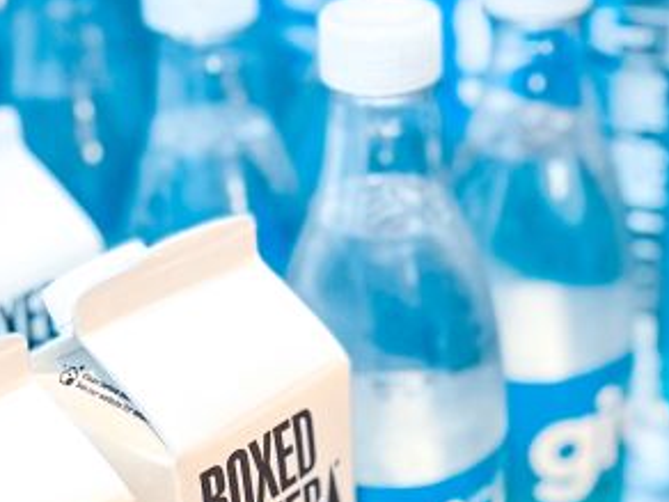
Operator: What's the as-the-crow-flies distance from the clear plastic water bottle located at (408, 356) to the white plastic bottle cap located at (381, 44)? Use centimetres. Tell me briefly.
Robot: Approximately 10.2 cm.
